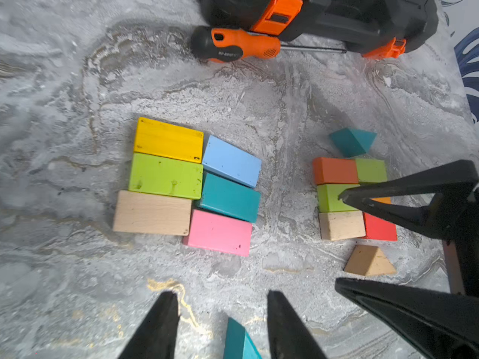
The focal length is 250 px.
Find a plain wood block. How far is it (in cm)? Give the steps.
Pixel: (147, 212)
Edge pixels: (115, 210), (190, 218)
Apparent size = sqrt((190 - 115)^2 + (218 - 210)^2) = 75 px
True size ≈ 4.9 cm
Distance = focal length * true size / apparent size = 250 * 4.9 / 75 = 16.3 cm
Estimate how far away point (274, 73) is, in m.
0.250
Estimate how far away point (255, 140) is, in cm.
23.3
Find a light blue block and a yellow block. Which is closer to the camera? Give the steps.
Light blue block: at (234, 164), depth ≈ 19.9 cm
Yellow block: at (162, 140), depth ≈ 17.8 cm
Compare the depths: 17.8 < 19.9
Answer: yellow block
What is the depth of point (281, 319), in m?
0.081
